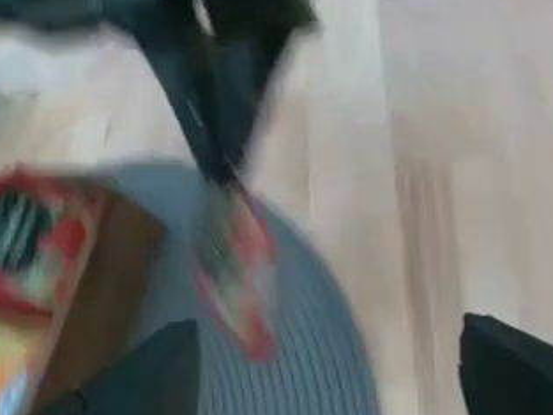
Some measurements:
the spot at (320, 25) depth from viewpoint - 378 millimeters
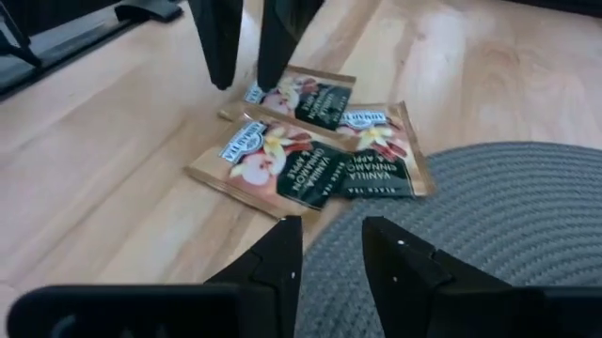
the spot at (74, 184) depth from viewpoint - 156 millimeters
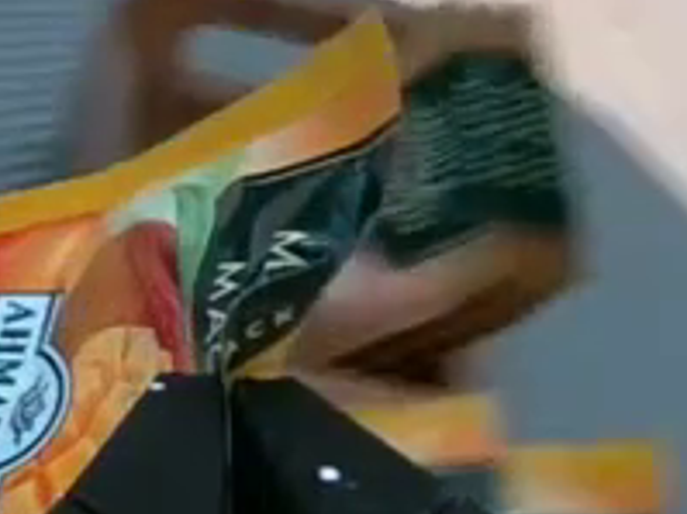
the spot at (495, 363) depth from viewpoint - 281 millimeters
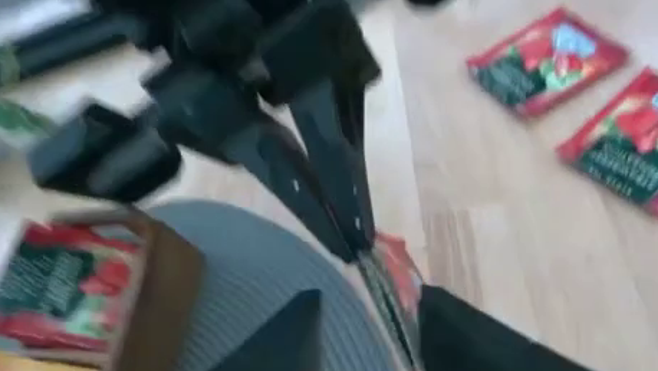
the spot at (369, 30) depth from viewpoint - 391 millimeters
